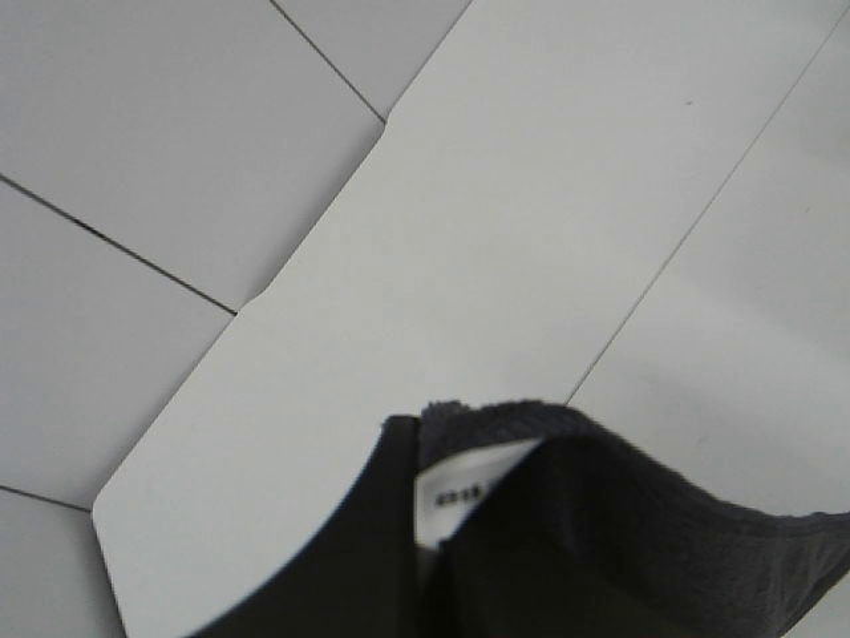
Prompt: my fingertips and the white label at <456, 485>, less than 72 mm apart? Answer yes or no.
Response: Yes

